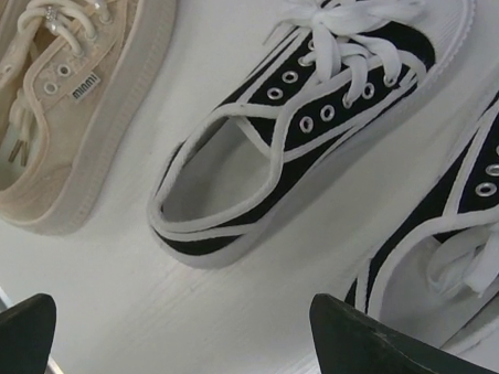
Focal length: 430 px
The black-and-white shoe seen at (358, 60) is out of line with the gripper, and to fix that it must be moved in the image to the left.
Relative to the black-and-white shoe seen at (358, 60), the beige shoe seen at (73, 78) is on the left in the image.
